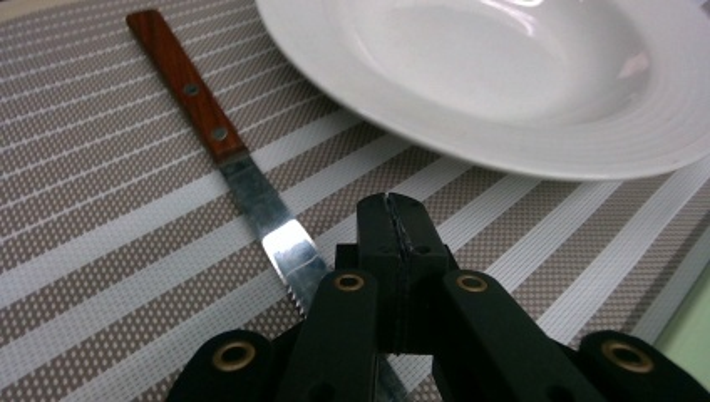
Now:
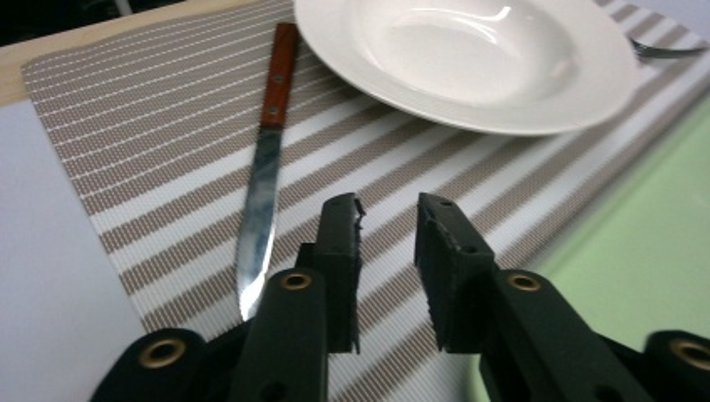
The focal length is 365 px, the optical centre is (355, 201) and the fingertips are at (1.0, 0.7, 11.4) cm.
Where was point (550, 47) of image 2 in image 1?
[610, 44]
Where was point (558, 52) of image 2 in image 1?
[623, 49]
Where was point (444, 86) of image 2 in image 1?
[462, 94]
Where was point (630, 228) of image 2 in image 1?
out of view
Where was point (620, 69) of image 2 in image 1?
out of view
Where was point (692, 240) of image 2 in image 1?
out of view
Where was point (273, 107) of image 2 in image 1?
[217, 128]
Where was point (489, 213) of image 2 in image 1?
[534, 287]
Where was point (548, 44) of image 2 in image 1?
[607, 39]
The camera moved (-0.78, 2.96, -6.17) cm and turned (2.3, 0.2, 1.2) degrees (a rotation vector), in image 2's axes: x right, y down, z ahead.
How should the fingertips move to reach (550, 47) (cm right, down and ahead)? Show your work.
Match in image 1: (610, 44)
Lens distortion: small
Without the rotation = (610, 44) rotated by (-2.3, -0.2, -1.2) degrees = (601, 56)
Disparity in x = 601 - 550 = 51 px
Pixels from centre = 601 - 355 = 246 px
Depth = (focal length * move right - pixels from centre * move ahead) / disparity = (365 * (-0.78) - 246 * (-6.17)) / 51 = (-284.7 - (-1517.82)) / 51 = 1233.12 / 51 = 24.2 cm
Right of the camera = (x - centre x) * depth / focal length = (550 - 355) * 24.2 / 365 = 12.9 cm
Down from the camera = (y - centre y) * depth / focal length = (47 - 201) * 24.2 / 365 = -10.2 cm
From the fingertips = (right, down, depth) - fingertips = (12.9, -10.2, 24.2) - (1.0, 0.7, 11.4) = (11.9, -10.9, 12.8) cm
Would closing now pinch that exact spot? no
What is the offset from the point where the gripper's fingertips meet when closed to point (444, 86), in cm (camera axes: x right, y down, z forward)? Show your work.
Match in image 1: (462, 94)
Lens distortion: small
Without the rotation = (462, 94) rotated by (-2.3, -0.2, -1.2) degrees = (457, 108)
Disparity in y = 108 - 86 = 22 px
Pixels from centre = 108 - 201 = -93 px
Depth = (focal length * move down - pixels from centre * move ahead) / disparity = (365 * 2.96 - (-93) * (-6.17)) / 22 = (1080.4 - 573.81) / 22 = 506.59 / 22 = 23.0 cm
Right of the camera = (x - centre x) * depth / focal length = (444 - 355) * 23.0 / 365 = 5.6 cm
Down from the camera = (y - centre y) * depth / focal length = (86 - 201) * 23.0 / 365 = -7.2 cm
From the fingertips = (right, down, depth) - fingertips = (5.6, -7.2, 23.0) - (1.0, 0.7, 11.4) = (4.6, -7.9, 11.6) cm
Would closing now pinch that exact spot? no
